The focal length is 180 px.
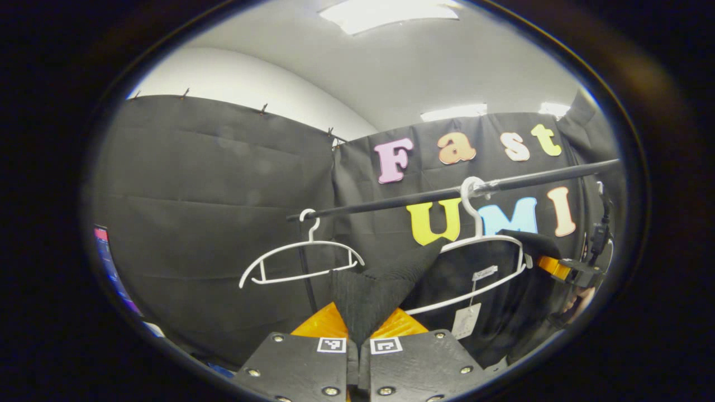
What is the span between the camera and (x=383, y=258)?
101.1 cm

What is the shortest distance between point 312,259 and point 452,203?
2.949ft

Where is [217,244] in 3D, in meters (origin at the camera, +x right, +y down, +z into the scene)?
(-0.645, 0.214, 0.621)

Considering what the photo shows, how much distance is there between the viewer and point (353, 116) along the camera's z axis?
2691 millimetres

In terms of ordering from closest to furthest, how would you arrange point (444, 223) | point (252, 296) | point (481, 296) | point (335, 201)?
1. point (481, 296)
2. point (252, 296)
3. point (444, 223)
4. point (335, 201)

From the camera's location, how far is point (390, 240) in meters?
1.03

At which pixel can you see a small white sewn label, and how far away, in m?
(484, 273), 0.203 m

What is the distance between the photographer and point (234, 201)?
0.76 metres

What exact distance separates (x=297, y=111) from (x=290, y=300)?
6.516 feet

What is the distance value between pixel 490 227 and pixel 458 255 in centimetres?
78.5

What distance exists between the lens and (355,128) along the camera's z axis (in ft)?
8.56

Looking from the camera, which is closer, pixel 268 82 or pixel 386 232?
pixel 386 232

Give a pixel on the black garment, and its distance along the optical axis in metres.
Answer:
(368, 290), 0.109 metres

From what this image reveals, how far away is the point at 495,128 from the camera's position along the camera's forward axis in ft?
2.68

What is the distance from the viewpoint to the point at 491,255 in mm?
209

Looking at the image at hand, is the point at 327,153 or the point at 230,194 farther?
the point at 327,153

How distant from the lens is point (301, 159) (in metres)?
1.21

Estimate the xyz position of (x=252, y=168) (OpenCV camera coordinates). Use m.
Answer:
(-0.600, -0.230, 0.887)

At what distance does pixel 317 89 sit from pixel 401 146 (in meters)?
1.92
